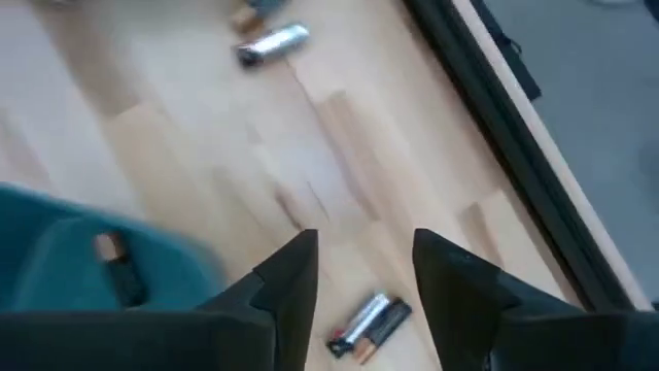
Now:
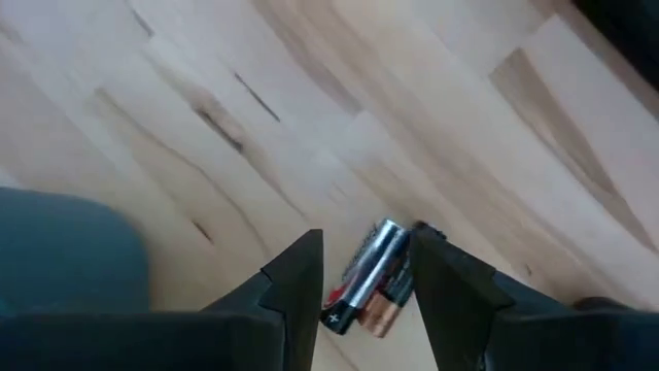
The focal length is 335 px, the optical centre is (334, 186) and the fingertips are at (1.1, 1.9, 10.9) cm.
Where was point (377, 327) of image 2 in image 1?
[361, 358]
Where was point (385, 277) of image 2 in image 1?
[371, 329]
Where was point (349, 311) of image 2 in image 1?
[345, 345]
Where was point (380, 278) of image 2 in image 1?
[368, 329]
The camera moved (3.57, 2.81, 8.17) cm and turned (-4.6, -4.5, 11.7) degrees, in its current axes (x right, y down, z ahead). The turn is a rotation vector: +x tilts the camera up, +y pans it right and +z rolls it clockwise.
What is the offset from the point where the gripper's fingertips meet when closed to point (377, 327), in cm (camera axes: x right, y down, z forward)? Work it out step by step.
Same point in image 1: (361, 358)
Lens distortion: small
Corrected for the turn = (361, 358) rotated by (4.6, 4.5, -11.7) degrees = (417, 316)
Shift in x = 417 - 377 = 40 px
Pixels from centre = 417 - 334 = 83 px
Depth = (focal length × move right - pixels from centre × move ahead) / shift = (335 × 3.57 - 83 × 8.17) / 40 = (1195.95 - 678.11) / 40 = 517.84 / 40 = 12.9 cm
Right of the camera = (x - centre x) × depth / focal length = (377 - 334) × 12.9 / 335 = 1.7 cm
Down from the camera = (y - centre y) × depth / focal length = (327 - 186) × 12.9 / 335 = 5.4 cm
Offset = (right, down, depth) - fingertips = (1.7, 5.4, 12.9) - (1.1, 1.9, 10.9) = (0.6, 3.5, 2.0) cm
Between the fingers? no
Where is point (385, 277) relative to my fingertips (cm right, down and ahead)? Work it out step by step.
Same point in image 1: (371, 329)
Lens distortion: small
Corrected for the turn = (371, 329) rotated by (4.6, 4.5, -11.7) degrees = (422, 287)
Shift in x = 422 - 385 = 37 px
Pixels from centre = 422 - 334 = 88 px
Depth = (focal length × move right - pixels from centre × move ahead) / shift = (335 × 3.57 - 88 × 8.17) / 37 = (1195.95 - 718.96) / 37 = 476.99 / 37 = 12.9 cm
Right of the camera = (x - centre x) × depth / focal length = (385 - 334) × 12.9 / 335 = 2.0 cm
Down from the camera = (y - centre y) × depth / focal length = (277 - 186) × 12.9 / 335 = 3.5 cm
Offset = (right, down, depth) - fingertips = (2.0, 3.5, 12.9) - (1.1, 1.9, 10.9) = (0.9, 1.6, 2.0) cm
Between the fingers? no
